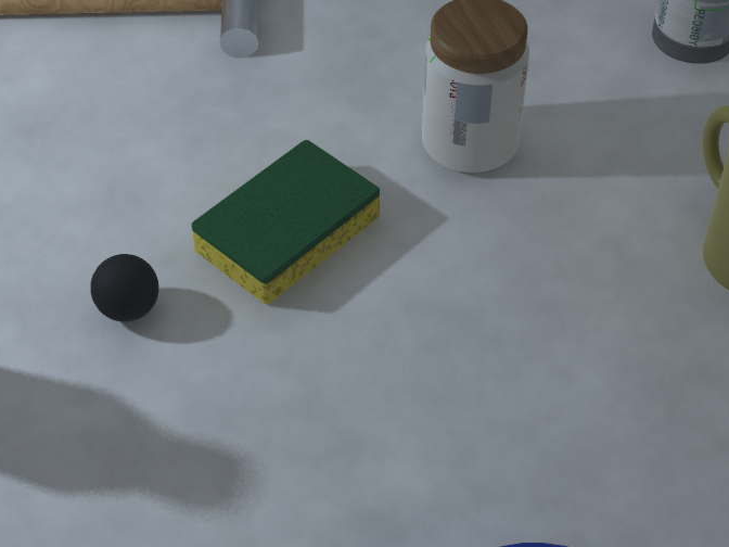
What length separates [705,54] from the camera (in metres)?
1.01

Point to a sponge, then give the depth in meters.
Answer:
(285, 220), 0.885 meters

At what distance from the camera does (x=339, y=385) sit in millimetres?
838

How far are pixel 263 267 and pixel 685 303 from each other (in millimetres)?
251

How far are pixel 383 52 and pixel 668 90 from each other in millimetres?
195

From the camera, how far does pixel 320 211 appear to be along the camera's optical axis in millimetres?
890

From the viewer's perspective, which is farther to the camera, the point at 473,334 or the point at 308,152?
the point at 308,152

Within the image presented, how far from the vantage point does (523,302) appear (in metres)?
0.88

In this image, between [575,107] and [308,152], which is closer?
[308,152]

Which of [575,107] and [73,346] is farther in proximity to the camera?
[575,107]

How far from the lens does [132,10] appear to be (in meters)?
1.04

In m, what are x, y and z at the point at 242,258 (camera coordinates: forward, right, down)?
(0.865, -0.072, -0.009)

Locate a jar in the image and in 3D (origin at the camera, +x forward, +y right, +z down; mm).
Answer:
[474,84], at (882, 66, -113)

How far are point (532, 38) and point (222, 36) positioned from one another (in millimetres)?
215

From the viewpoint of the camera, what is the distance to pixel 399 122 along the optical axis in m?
0.98

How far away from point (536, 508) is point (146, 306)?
250 millimetres

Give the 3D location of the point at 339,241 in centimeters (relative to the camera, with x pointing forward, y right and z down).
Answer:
(89.7, -1.6, -2.0)

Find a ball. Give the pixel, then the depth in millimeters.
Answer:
(124, 288), 839 millimeters

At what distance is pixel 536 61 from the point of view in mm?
1016

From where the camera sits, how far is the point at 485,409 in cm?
82.8
